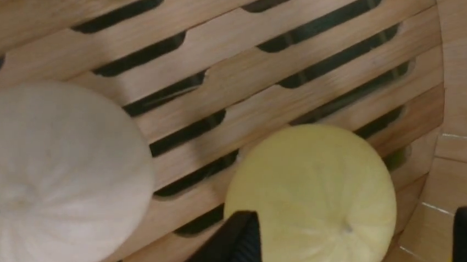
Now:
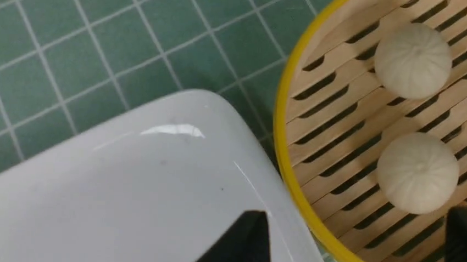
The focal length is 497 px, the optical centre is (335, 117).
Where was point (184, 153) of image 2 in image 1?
out of view
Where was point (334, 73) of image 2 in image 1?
out of view
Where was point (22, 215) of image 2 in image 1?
out of view
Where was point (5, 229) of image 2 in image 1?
out of view
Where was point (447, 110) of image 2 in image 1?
[178, 34]
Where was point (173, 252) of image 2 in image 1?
out of view
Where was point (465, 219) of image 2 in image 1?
on the gripper
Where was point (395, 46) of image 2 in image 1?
out of view
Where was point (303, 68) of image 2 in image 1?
out of view
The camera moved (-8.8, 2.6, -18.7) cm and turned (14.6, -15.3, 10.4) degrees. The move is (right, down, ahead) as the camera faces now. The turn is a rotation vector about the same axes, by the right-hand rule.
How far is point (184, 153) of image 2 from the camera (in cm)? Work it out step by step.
In image 1: out of view, so can't triangulate
Depth ≈ 36.4 cm
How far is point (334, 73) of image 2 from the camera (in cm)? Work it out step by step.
In image 1: out of view, so can't triangulate
Depth ≈ 36.5 cm
